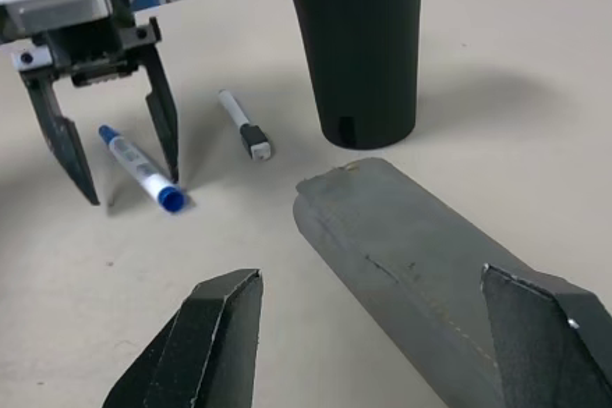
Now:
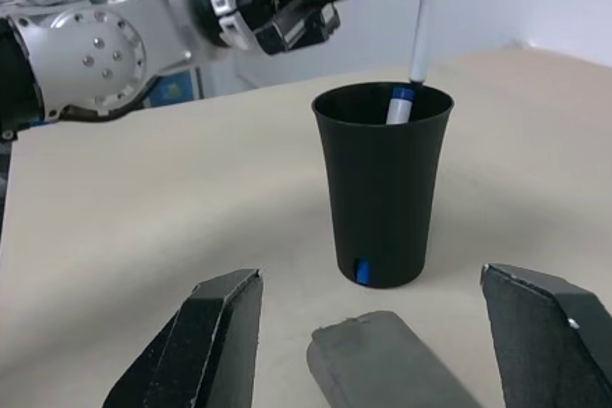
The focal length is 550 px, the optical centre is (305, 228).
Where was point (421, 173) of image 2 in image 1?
[401, 7]
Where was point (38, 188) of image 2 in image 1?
[0, 105]
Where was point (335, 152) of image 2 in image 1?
out of view
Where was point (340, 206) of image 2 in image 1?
[317, 60]
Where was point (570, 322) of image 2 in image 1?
on the gripper
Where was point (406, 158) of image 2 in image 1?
out of view
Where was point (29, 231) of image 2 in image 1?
out of view
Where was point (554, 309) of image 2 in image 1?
on the gripper
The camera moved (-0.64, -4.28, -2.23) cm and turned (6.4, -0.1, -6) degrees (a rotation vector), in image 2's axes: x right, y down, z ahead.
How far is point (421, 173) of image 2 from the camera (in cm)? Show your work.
Same point in image 1: (401, 7)
Lens distortion: small
Corrected for the turn = (401, 7) rotated by (-6.4, 0.1, 6) degrees = (417, 86)
Shift in y = 86 - 173 = -87 px
Pixels from centre = 86 - 228 = -142 px
Depth = (focal length × move down - pixels from centre × move ahead) / shift = (550 × (-4.28) - (-142) × (-2.23)) / (-87) = (-2354 - 316.66) / (-87) = -2670.66 / (-87) = 30.7 cm
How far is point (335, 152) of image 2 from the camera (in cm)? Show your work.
Same point in image 1: out of view, so can't triangulate
Estimated depth ≈ 29.9 cm
